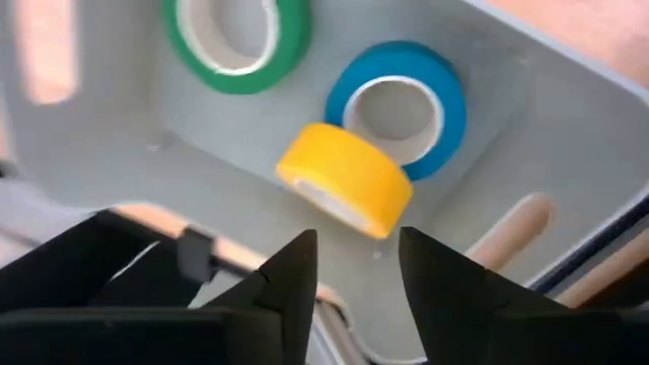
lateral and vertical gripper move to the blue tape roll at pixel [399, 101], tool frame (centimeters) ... 2.7 to the right; 3.6 up
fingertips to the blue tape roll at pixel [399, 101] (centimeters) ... 8.9
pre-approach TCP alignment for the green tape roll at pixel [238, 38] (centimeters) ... 5.6 to the left; 6.7 up
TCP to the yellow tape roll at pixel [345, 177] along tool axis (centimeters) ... 3.5
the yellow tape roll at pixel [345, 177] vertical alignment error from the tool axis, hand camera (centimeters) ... 0.9 up
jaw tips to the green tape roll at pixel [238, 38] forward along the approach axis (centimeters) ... 9.0
